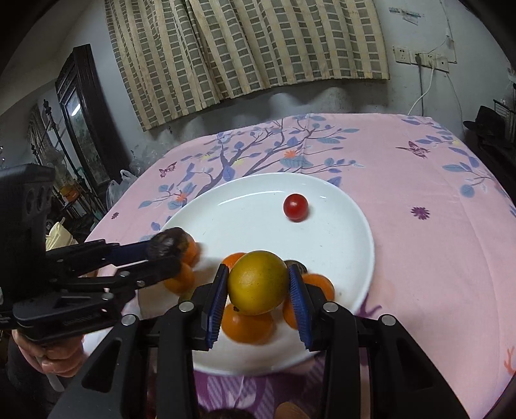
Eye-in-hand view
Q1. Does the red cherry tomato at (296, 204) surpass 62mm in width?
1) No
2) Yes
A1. 1) No

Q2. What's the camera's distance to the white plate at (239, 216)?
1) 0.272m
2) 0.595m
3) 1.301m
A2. 1) 0.272m

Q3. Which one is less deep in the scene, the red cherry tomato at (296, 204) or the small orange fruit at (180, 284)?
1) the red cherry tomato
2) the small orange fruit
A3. 2) the small orange fruit

